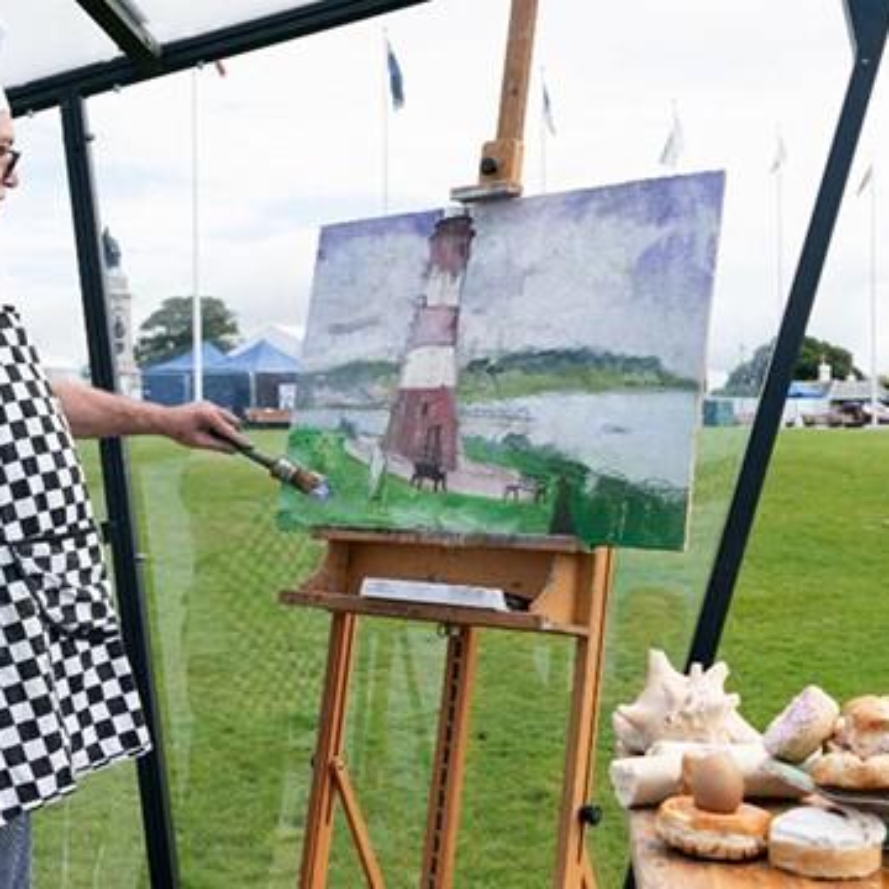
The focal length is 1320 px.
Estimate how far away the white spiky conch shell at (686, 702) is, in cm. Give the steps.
Edges: (613, 732), (760, 733)
Real size ≈ 19.5 cm
Apparent size = √((760 − 613)² + (733 − 732)²) = 147 px
Distance = focal length × real size / apparent size = 1320 × 19.5 / 147 = 175.1 cm
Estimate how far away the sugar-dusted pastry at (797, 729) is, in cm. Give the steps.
Edges: (831, 695), (773, 756)
Real size ≈ 8.9 cm
Apparent size = √((831 − 773)² + (756 − 695)²) = 84 px
Distance = focal length × real size / apparent size = 1320 × 8.9 / 84 = 139.9 cm
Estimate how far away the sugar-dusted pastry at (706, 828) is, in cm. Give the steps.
Edges: (653, 822), (767, 837)
Real size ≈ 11.4 cm
Apparent size = √((767 − 653)² + (837 − 822)²) = 115 px
Distance = focal length × real size / apparent size = 1320 × 11.4 / 115 = 130.9 cm
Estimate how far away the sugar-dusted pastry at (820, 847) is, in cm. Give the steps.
Edges: (767, 835), (883, 849)
Real size ≈ 10.9 cm
Apparent size = √((883 − 767)² + (849 − 835)²) = 117 px
Distance = focal length × real size / apparent size = 1320 × 10.9 / 117 = 123.0 cm
